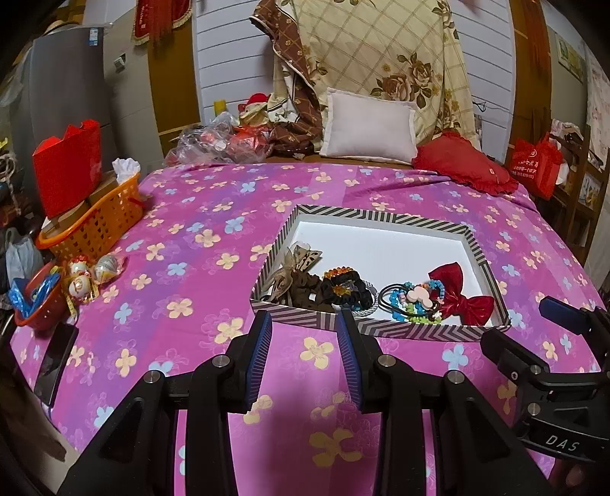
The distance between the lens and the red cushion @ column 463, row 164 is 62.6 centimetres.
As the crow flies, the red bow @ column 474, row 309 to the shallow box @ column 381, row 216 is 22.2 centimetres.
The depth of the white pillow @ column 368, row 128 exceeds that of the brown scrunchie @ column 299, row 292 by 54.5 centimetres.
